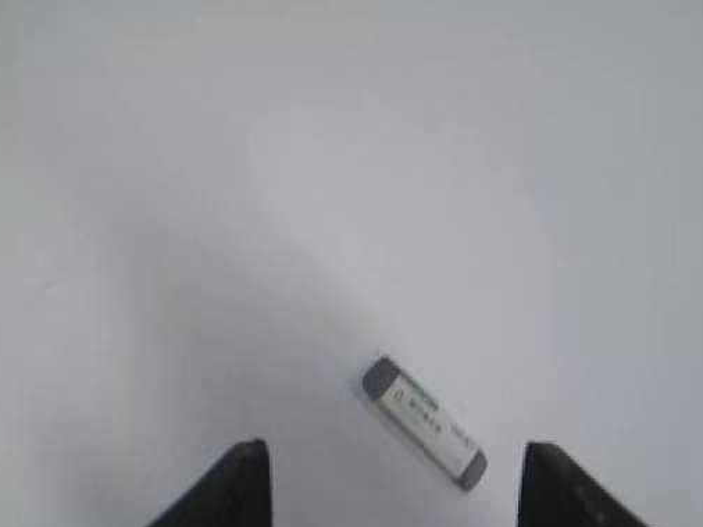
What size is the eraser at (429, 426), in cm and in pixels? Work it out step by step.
True span: about 6.5 cm
Edge pixels: (369, 366), (480, 477)
Span in pixels = sqrt((480 - 369)^2 + (477 - 366)^2) = 157 px
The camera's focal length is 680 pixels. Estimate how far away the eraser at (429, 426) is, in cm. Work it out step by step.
Distance = focal length * true span / span in pixels = 680 * 6.5 / 157 = 28.2 cm
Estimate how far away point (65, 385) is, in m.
0.24
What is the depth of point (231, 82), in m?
0.28
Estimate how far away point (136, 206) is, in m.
0.26
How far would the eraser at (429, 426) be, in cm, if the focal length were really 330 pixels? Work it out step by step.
Distance = focal length * true span / span in pixels = 330 * 6.5 / 157 = 13.7 cm
